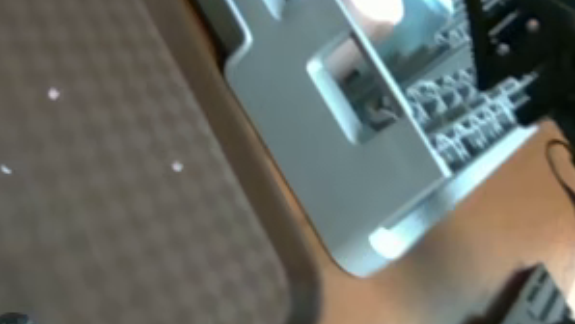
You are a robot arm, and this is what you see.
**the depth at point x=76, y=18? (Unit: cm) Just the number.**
36

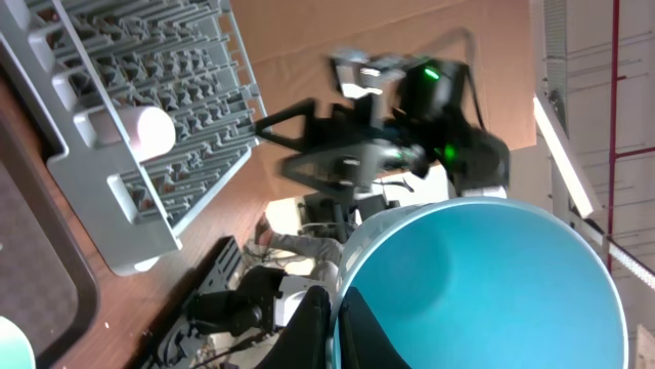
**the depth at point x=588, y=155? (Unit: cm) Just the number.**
368

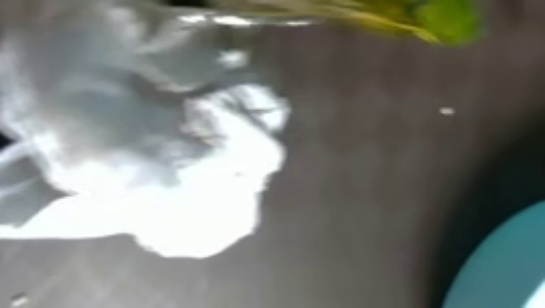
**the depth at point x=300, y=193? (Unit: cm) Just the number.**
19

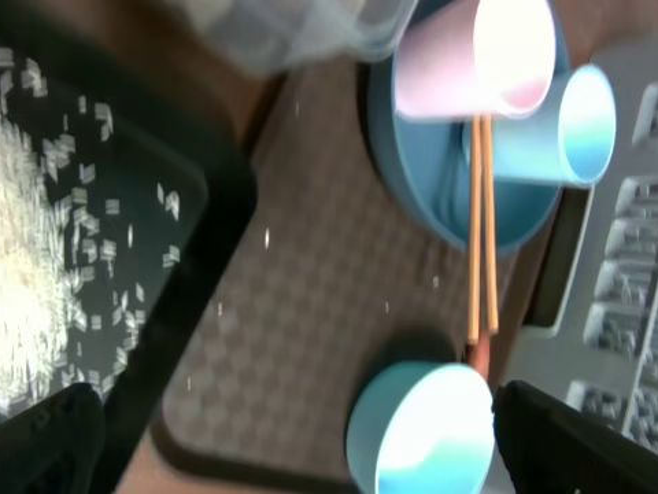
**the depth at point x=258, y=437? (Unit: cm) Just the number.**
27

